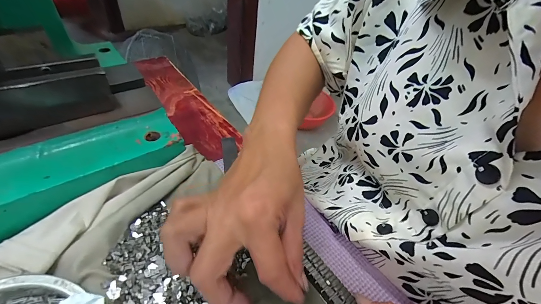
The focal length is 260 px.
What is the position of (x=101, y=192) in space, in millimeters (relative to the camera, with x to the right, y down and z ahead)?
(-149, 36, 229)

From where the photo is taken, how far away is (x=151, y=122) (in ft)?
0.882

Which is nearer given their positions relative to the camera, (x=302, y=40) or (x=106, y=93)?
(x=106, y=93)

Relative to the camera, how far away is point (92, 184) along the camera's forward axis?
22.9 cm

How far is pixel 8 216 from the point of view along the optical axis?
0.199 meters

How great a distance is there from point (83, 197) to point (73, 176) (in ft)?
0.065

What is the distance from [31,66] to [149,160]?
12.3cm

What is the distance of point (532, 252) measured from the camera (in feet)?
0.436

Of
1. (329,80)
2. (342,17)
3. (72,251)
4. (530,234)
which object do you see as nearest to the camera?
(530,234)

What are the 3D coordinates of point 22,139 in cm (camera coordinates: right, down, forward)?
(-21.0, -1.1, 22.0)

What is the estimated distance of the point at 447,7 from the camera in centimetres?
18.8

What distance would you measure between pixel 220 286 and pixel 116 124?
18.9cm

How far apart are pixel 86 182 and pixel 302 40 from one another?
283mm

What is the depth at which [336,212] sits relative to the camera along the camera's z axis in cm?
24.6

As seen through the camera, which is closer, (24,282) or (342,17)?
(24,282)

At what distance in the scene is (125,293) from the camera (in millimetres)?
195

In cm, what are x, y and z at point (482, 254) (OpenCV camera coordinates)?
(12.2, 5.9, 14.9)

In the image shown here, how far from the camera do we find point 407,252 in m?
0.184

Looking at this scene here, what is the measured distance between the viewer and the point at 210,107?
1.302 feet

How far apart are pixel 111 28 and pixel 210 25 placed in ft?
2.507

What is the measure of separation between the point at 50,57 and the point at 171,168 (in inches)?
5.60

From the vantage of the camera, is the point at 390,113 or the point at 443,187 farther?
the point at 390,113

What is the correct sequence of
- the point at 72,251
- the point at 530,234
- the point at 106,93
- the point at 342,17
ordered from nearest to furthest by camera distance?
the point at 530,234, the point at 72,251, the point at 106,93, the point at 342,17
